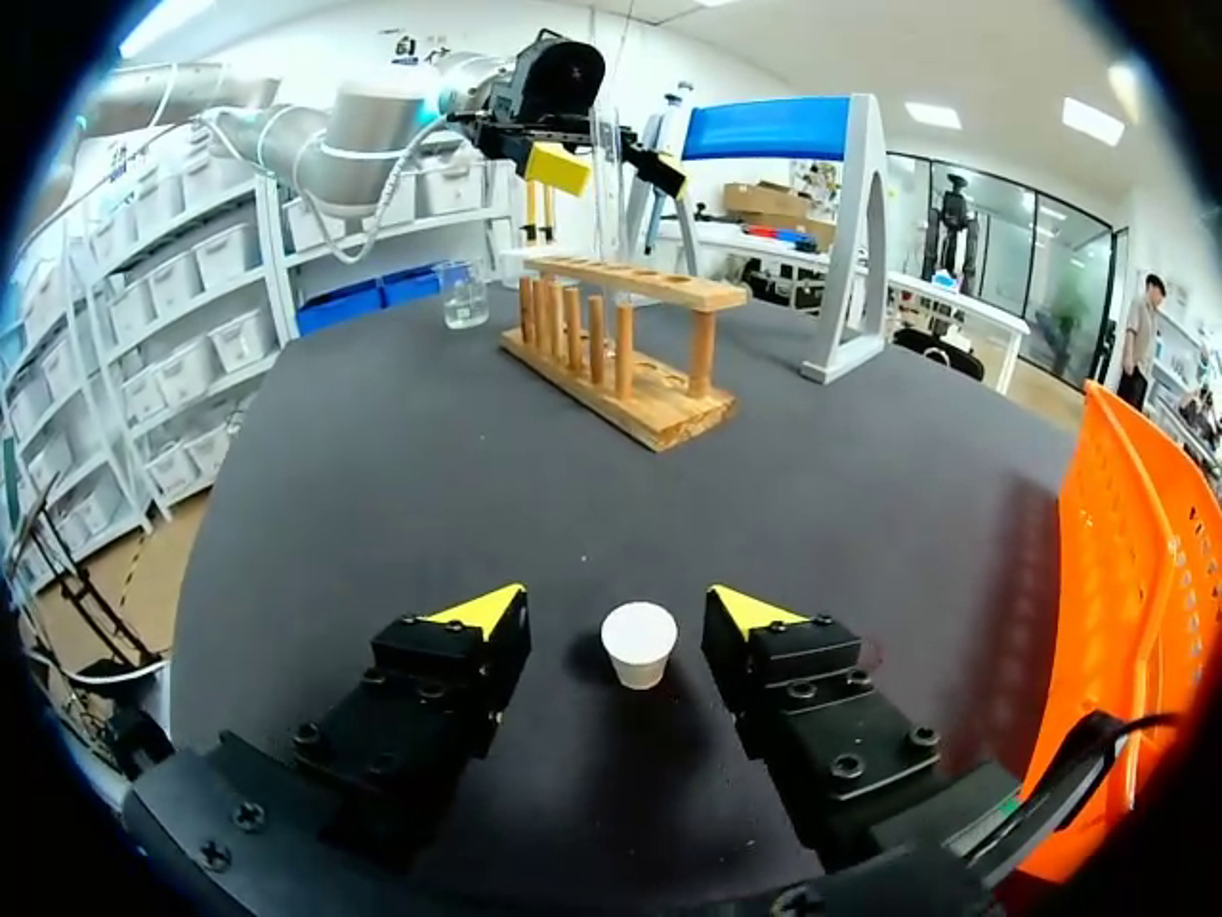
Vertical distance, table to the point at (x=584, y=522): 0.0 centimetres
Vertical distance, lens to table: 12.9 centimetres
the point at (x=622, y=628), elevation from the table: 2.6 centimetres
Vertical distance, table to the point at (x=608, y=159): 16.7 centimetres
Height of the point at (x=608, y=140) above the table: 18.1 centimetres
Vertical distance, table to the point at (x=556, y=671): 0.0 centimetres
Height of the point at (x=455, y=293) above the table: 4.6 centimetres
